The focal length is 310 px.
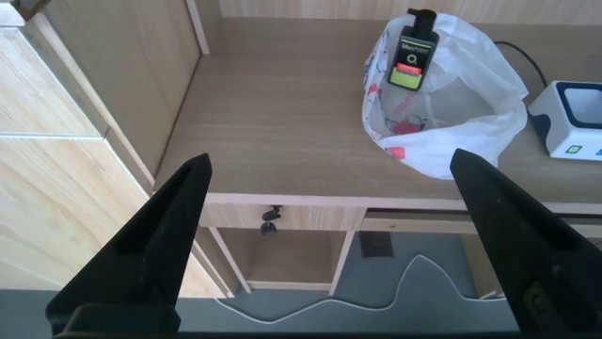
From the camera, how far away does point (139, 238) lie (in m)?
0.085

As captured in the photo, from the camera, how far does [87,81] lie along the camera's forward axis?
30.9 centimetres

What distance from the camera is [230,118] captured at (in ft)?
1.686

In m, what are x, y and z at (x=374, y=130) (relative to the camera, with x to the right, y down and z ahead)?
(0.107, -0.067, 0.445)

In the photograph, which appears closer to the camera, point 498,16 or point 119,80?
point 119,80

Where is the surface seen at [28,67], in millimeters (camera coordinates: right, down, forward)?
(-241, -98, 276)

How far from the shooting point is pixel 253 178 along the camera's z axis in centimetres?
44.8

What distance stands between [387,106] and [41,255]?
77.7cm

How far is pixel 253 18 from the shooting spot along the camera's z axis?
0.684 m

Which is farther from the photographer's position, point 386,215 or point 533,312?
point 386,215

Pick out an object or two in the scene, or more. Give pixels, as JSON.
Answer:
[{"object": "bag", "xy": [461, 122]}]

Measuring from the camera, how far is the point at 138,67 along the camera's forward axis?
39.8cm

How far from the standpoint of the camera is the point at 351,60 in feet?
1.982

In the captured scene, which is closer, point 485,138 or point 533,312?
point 533,312

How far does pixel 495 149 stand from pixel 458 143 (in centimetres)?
6.2

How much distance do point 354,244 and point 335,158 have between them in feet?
2.321

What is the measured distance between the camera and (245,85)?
1.835ft

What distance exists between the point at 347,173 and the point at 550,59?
20.42 inches
